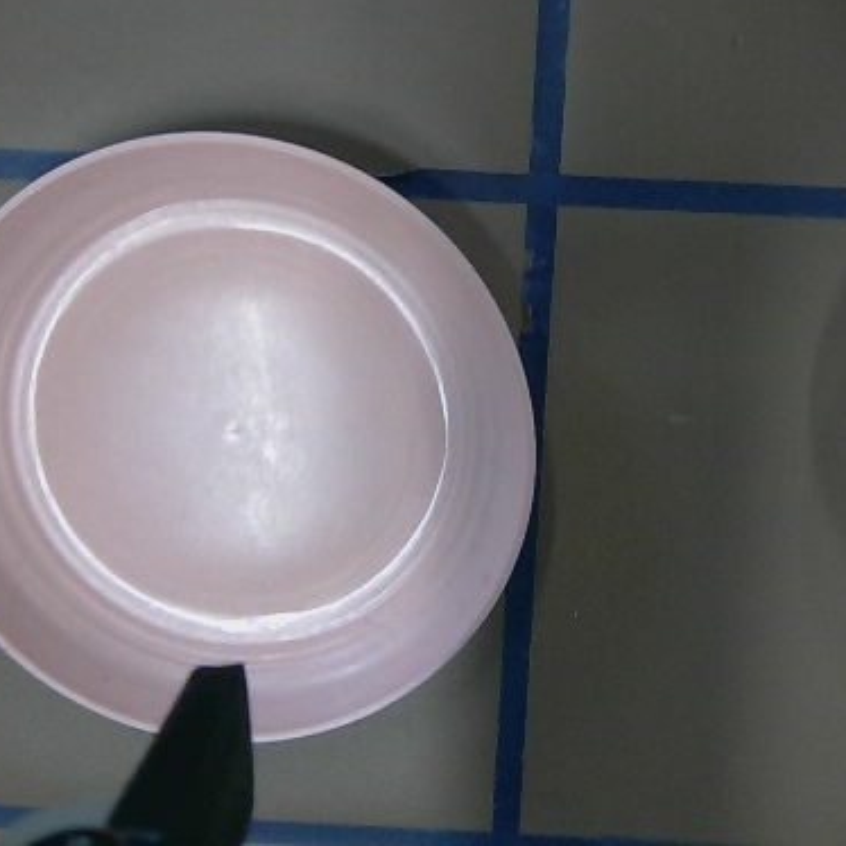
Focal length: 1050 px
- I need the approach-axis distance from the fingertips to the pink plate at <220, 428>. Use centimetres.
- 19.7 cm from the fingertips.
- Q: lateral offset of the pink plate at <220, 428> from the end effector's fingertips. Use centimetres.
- Should be 10.3 cm to the left.
